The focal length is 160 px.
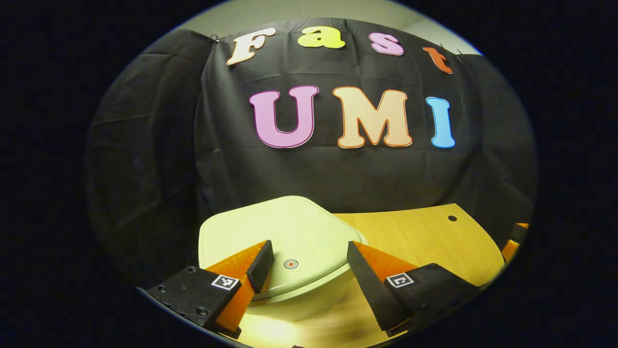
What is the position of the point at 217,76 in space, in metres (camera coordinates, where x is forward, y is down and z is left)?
(0.498, -0.567, 0.457)

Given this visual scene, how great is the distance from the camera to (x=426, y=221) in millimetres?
470

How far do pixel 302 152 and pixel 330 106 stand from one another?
229 mm

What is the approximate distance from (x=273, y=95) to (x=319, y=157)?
1.112 feet

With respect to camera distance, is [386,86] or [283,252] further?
[386,86]

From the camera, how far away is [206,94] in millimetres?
530

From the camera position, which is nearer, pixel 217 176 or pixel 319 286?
pixel 319 286

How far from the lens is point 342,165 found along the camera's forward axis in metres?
0.586

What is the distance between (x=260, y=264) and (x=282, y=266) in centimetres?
3.3

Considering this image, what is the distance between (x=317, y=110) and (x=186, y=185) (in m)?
0.681

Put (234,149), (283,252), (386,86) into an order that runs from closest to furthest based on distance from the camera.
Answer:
(283,252) < (386,86) < (234,149)

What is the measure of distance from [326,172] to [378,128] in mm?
287

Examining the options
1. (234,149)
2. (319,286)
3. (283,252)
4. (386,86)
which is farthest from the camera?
(234,149)

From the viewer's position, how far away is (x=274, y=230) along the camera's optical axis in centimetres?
17.3

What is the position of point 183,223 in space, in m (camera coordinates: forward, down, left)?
(0.479, 0.244, 0.565)

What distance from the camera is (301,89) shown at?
0.497m

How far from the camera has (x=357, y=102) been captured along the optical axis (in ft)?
1.626

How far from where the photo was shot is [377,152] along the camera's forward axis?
0.550 metres

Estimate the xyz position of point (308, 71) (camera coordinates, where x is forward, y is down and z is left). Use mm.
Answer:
(478, -478, 1)

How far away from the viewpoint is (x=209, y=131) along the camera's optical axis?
1.932 feet

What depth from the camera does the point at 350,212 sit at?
2.149 feet

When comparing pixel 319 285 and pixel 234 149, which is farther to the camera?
pixel 234 149

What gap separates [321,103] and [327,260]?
1.830ft
